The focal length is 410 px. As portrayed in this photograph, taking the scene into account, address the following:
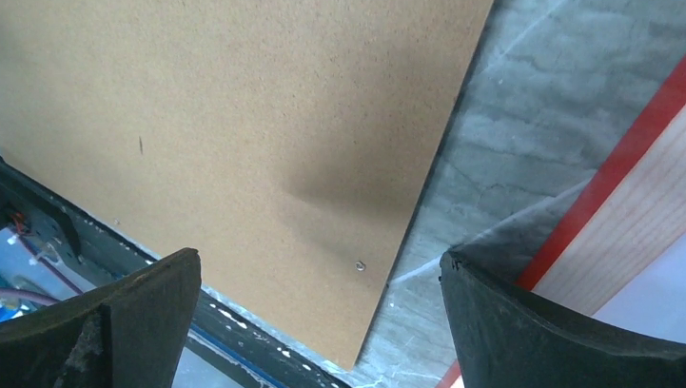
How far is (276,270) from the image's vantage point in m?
0.218

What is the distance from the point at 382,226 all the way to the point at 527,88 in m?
0.073

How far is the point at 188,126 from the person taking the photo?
179mm

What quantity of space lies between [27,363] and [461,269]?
0.345 ft

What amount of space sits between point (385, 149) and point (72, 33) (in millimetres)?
151

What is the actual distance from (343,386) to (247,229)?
5.28 inches

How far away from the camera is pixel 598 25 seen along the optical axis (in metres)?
0.088

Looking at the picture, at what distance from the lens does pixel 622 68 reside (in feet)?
0.296

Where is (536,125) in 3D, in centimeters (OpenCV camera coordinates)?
(4.9, -1.8, 10.7)

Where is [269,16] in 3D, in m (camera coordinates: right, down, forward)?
(-0.022, -0.054, 0.126)

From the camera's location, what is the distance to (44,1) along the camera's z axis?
6.94 inches

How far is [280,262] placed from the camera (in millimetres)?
211

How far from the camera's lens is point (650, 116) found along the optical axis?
0.093m

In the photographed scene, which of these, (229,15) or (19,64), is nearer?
(229,15)

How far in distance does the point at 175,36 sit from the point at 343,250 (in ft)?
0.347

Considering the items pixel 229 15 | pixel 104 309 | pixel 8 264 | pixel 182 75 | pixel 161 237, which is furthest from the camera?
pixel 8 264

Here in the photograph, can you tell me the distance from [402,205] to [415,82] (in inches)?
1.81

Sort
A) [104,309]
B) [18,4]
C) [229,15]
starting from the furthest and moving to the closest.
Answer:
1. [18,4]
2. [229,15]
3. [104,309]

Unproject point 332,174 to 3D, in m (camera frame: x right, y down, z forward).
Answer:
(-0.004, -0.007, 0.154)

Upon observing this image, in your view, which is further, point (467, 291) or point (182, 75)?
point (182, 75)

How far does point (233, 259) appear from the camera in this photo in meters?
0.234

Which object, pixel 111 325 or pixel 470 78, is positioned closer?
pixel 111 325

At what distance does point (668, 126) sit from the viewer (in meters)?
0.092
